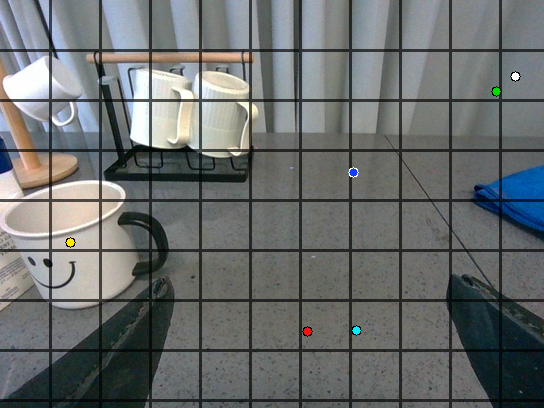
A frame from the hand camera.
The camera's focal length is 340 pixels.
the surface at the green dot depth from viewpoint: 0.656 m.
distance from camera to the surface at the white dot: 0.642 m.
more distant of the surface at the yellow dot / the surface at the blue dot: The surface at the blue dot.
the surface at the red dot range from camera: 0.268 m.
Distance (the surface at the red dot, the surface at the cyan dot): 0.039 m.
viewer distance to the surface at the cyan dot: 0.269 m.
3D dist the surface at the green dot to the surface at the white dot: 0.037 m.
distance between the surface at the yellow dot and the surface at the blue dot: 0.398 m.
